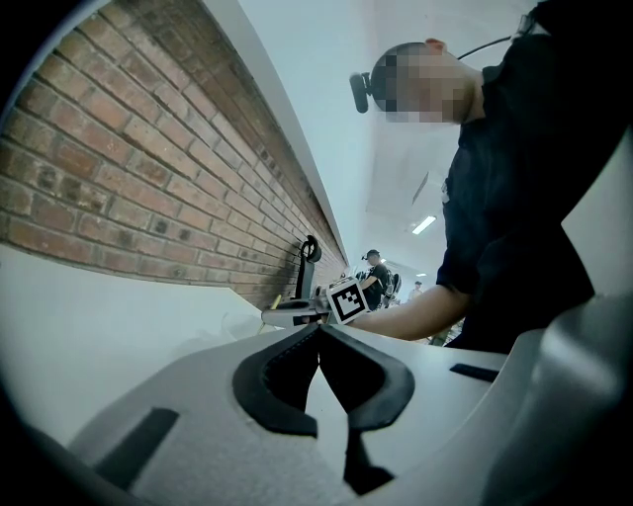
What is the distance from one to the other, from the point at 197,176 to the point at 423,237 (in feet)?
16.592

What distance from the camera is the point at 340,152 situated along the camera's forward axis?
34.91 inches

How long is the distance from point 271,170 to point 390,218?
4182mm

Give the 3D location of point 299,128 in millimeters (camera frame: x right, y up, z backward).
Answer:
(-67, 465, -474)

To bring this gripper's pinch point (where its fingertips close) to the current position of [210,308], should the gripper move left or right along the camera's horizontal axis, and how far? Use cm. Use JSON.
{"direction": "left", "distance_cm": 31.7}

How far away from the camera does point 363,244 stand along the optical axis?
213.20 inches

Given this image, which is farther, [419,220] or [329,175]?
[419,220]

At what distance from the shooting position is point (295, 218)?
96.5 cm

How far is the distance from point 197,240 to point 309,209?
31.92 inches

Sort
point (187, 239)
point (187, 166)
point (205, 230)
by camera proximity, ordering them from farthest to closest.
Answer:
point (205, 230)
point (187, 239)
point (187, 166)

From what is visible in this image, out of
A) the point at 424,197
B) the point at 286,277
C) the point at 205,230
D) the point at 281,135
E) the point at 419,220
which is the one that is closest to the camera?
the point at 205,230

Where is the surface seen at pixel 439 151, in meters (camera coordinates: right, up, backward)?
(1.844, 1.492, -1.614)

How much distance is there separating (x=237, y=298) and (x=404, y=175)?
10.571 ft

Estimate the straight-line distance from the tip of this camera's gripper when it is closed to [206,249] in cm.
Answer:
53.0

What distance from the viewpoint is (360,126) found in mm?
1048

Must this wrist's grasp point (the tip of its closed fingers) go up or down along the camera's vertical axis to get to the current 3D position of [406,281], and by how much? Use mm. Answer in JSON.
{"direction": "down", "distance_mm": 1081}

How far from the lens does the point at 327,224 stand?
1646 millimetres

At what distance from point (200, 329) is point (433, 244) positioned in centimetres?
527.9

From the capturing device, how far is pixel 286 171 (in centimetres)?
70.7

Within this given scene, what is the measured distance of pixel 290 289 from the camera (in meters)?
1.255

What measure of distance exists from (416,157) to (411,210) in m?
1.502

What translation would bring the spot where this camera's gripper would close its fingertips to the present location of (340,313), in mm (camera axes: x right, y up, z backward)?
(32, -54, -129)

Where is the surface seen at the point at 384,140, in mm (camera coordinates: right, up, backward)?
(1072, 1754, -1941)

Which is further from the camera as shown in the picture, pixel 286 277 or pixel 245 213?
pixel 286 277

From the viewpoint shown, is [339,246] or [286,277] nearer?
[286,277]

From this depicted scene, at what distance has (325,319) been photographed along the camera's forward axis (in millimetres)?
255

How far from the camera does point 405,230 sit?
414.7 cm
